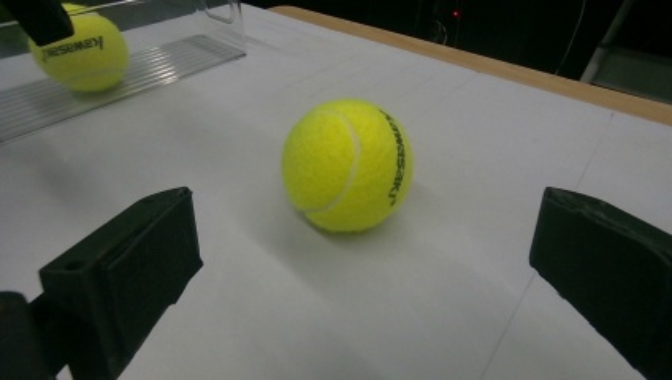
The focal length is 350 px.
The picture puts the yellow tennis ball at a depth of 0.145 m.
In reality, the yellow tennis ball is 0.062 m wide.
